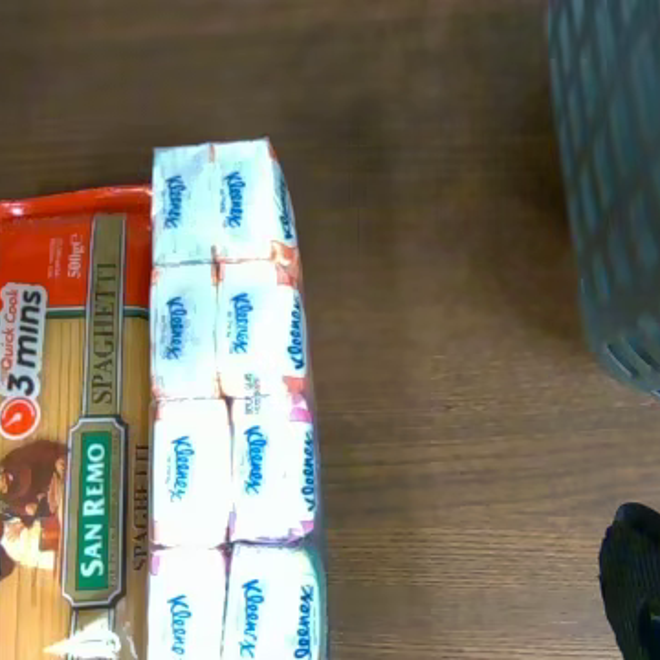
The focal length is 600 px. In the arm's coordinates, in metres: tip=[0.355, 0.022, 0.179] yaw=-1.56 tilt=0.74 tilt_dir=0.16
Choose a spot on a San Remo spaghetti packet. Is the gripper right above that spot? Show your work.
San Remo spaghetti packet: pixel (66, 479)
Going straight down, the gripper lands at: (365, 515)
Offset right in the picture: about -0.129 m
Offset up in the picture: about 0.014 m
Picture right, in the arm's axes = (cos(yaw), sin(yaw)) = (cos(-1.56), sin(-1.56)) = (0.011, -1.000)
Picture up, in the arm's axes = (-sin(yaw), cos(yaw)) = (1.000, 0.011)
Move = offset right * picture right + offset up * picture up = -0.129 * (0.011, -1.000) + 0.014 * (1.000, 0.011) = (0.013, 0.129) m
Target = tip + move = (0.355, 0.022) + (0.013, 0.129) = (0.368, 0.151) m
Length of the move = sqrt(0.013^2 + 0.129^2) = 0.130 m
Lined up (within 0.02 m)? 0.130 >= 0.02, so no
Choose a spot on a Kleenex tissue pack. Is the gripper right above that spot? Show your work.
Kleenex tissue pack: pixel (231, 422)
Going straight down, the gripper lands at: (365, 515)
Offset right in the picture: about -0.047 m
Offset up in the picture: about 0.035 m
Picture right, in the arm's axes = (cos(yaw), sin(yaw)) = (cos(-1.56), sin(-1.56)) = (0.011, -1.000)
Picture up, in the arm's axes = (-sin(yaw), cos(yaw)) = (1.000, 0.011)
Move = offset right * picture right + offset up * picture up = -0.047 * (0.011, -1.000) + 0.035 * (1.000, 0.011) = (0.034, 0.047) m
Target = tip + move = (0.355, 0.022) + (0.034, 0.047) = (0.389, 0.069) m
Length of the move = sqrt(0.034^2 + 0.047^2) = 0.058 m
Lined up (within 0.02 m)? 0.058 >= 0.02, so no
